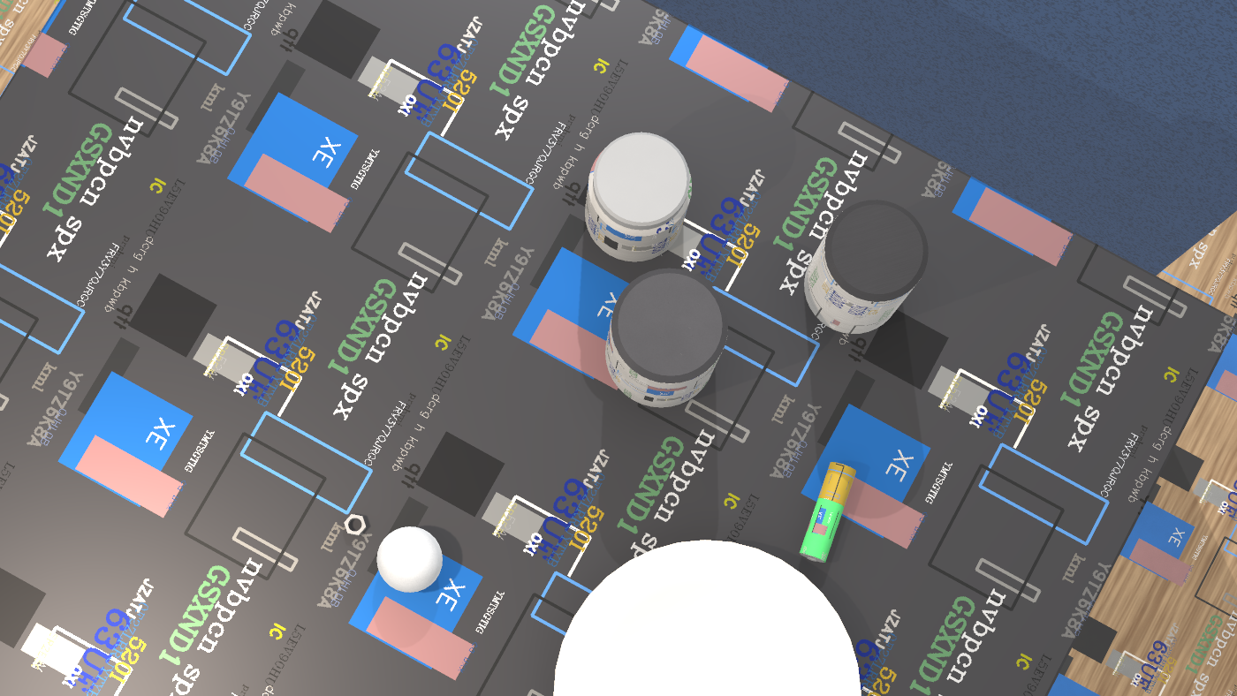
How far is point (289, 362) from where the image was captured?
1687 millimetres

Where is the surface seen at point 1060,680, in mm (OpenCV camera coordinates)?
(435, 327, 2483)

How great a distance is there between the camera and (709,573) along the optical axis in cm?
166.0

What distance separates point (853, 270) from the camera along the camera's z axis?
158.9 centimetres

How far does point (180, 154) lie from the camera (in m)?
1.709

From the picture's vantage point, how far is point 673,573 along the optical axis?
165.8 centimetres

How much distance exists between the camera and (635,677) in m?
1.656

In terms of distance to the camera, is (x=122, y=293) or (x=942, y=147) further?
(x=942, y=147)

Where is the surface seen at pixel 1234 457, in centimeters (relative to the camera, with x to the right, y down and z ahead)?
(61.8, 10.9, 252.9)

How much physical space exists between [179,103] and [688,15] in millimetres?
717

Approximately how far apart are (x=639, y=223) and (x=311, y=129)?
257 mm

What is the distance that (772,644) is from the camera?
5.458 feet

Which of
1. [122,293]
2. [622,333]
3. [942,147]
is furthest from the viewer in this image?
[942,147]

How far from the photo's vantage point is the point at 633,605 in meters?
1.657

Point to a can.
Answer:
[865, 266]

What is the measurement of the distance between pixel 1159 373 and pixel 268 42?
64.7 cm

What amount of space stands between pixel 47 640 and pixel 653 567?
15.70 inches

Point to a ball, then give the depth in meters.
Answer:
[409, 559], 1.625 meters
